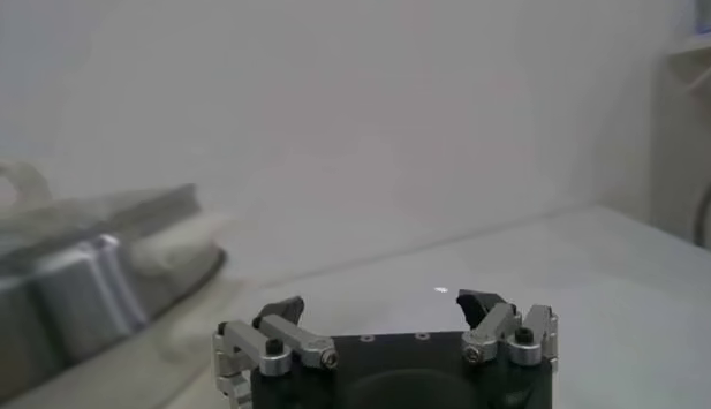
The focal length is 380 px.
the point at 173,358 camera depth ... 10.3 in
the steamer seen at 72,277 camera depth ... 9.0 in
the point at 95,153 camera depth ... 25.4 in
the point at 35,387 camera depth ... 8.4 in
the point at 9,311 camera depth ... 8.2 in
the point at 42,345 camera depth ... 8.5 in
